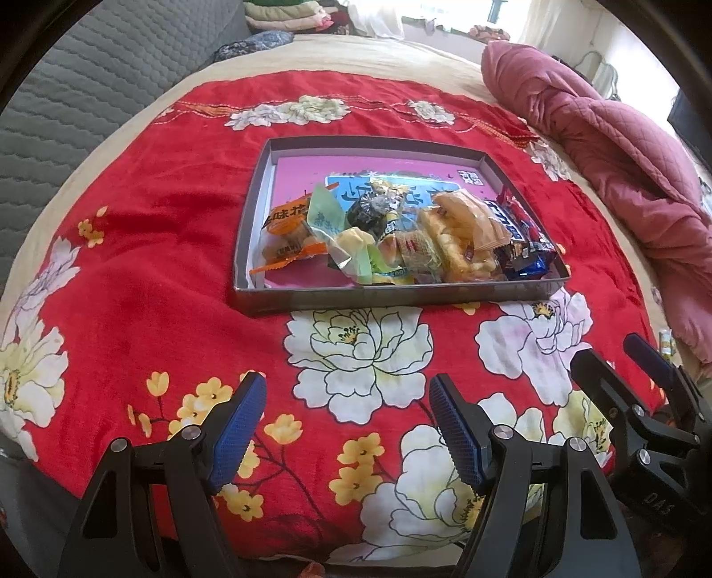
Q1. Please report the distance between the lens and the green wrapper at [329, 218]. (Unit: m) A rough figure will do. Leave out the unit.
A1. 0.21

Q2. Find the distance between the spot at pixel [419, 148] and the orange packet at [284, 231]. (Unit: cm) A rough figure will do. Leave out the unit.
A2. 24

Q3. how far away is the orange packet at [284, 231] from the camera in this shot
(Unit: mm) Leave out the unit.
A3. 192

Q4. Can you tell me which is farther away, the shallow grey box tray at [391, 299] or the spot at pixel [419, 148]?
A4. spot at pixel [419, 148]

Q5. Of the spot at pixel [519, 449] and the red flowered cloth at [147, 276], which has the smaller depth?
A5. spot at pixel [519, 449]

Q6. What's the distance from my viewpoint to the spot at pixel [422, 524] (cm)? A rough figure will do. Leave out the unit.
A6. 13

